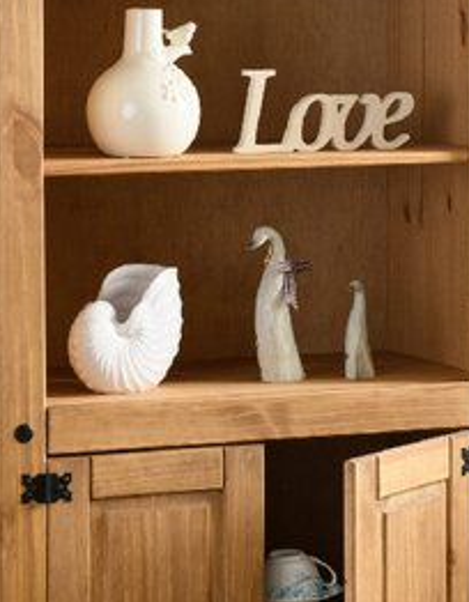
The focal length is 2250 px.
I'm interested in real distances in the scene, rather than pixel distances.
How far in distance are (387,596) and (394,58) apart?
2.82 ft

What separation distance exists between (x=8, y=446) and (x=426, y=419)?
1.94ft

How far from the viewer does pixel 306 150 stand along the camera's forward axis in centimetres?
312

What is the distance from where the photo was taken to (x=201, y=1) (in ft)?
11.0

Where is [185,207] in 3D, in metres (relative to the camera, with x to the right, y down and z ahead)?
(-0.07, -0.14, 3.40)

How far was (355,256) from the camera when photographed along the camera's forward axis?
347cm

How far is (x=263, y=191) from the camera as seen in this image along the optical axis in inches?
135

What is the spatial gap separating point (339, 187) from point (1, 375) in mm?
740

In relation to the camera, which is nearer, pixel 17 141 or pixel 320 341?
pixel 17 141

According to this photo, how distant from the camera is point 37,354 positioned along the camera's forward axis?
9.72 feet

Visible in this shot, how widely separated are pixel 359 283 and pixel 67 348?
16.9 inches

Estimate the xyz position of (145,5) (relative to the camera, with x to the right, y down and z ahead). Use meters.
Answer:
(-0.13, -0.44, 3.34)

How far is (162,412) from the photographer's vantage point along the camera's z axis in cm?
302

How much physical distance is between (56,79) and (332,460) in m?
0.71

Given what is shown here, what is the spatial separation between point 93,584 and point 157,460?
187 mm

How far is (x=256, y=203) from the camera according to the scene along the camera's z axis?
3.43 m

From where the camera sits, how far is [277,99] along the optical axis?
3.42 m

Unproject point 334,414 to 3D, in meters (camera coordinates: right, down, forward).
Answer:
(0.14, 0.16, 3.11)

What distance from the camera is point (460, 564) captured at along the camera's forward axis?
10.3 feet
